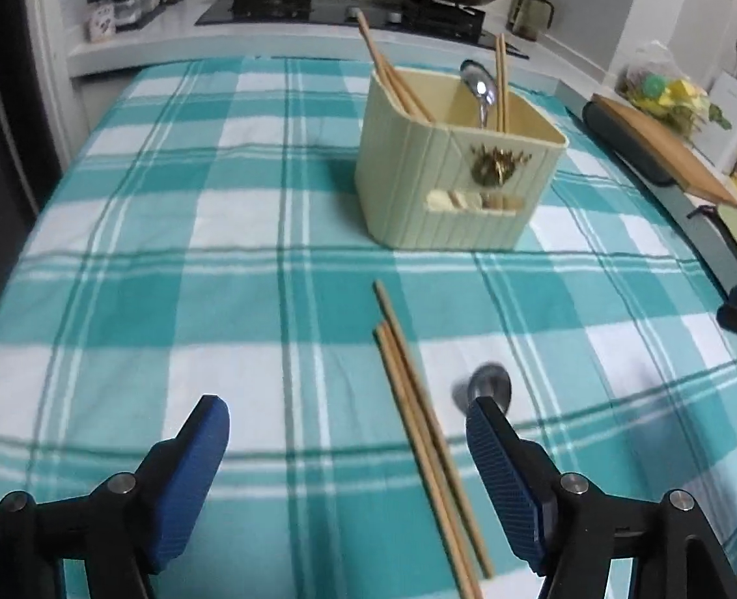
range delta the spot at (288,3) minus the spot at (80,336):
18.8 inches
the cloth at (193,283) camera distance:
11.3 inches
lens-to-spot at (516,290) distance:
13.5 inches
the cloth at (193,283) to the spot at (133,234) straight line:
3.4 inches
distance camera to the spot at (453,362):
11.2 inches
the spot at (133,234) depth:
12.1 inches
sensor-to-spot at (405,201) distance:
12.1 inches
